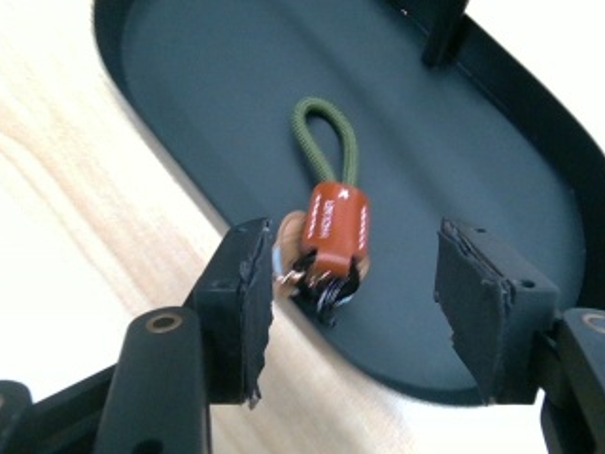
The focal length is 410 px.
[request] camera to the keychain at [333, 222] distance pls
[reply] Roughly 16.8 centimetres.
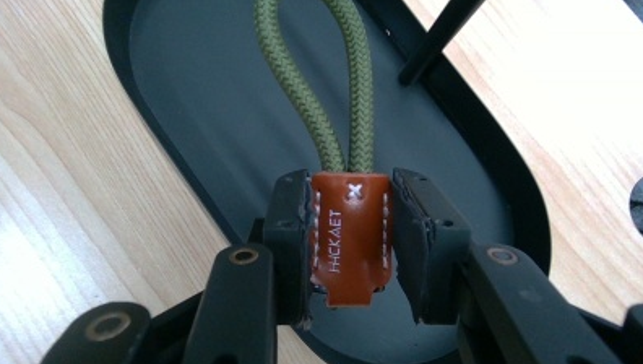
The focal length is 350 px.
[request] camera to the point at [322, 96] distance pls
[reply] Roughly 21.8 centimetres.
